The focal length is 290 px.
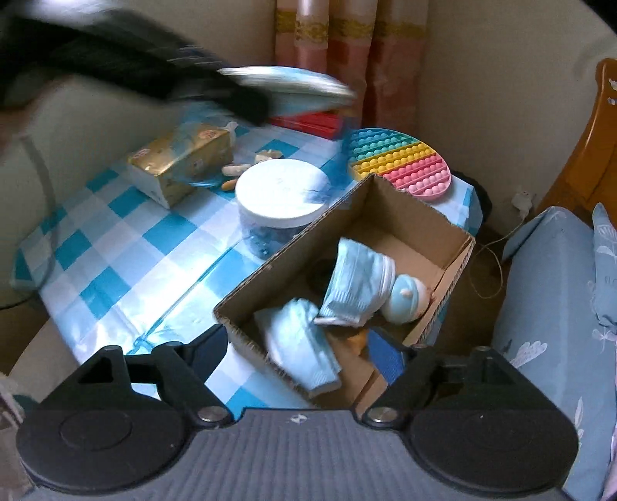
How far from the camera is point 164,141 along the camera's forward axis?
343 mm

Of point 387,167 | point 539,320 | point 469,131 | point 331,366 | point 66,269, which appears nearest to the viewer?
point 331,366

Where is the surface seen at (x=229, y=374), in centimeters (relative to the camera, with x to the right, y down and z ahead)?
(-6.2, 9.6, 23.2)

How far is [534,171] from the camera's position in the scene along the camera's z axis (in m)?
0.77

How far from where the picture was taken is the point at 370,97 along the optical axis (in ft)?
2.20

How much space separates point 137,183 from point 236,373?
298 millimetres

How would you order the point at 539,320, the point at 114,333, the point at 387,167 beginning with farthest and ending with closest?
the point at 539,320, the point at 387,167, the point at 114,333

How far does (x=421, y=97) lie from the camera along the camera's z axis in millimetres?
879

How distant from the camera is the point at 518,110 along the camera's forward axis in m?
0.67

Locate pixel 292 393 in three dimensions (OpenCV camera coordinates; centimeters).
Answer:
(-0.6, 9.2, 19.0)

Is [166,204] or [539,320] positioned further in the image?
[539,320]

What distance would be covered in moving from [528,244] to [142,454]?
105.7 cm

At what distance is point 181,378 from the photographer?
0.248 feet

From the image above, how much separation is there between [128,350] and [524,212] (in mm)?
1247

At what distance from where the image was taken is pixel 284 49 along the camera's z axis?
21.82 inches

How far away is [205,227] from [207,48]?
16.11 inches

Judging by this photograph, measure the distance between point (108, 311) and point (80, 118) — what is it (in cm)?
32.0

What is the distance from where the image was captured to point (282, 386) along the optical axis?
7.87 inches

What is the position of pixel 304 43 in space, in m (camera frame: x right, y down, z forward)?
(0.008, -0.444, 0.455)

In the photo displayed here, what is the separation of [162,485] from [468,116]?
1163 millimetres

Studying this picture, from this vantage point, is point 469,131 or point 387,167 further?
point 469,131

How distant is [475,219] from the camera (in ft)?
1.54
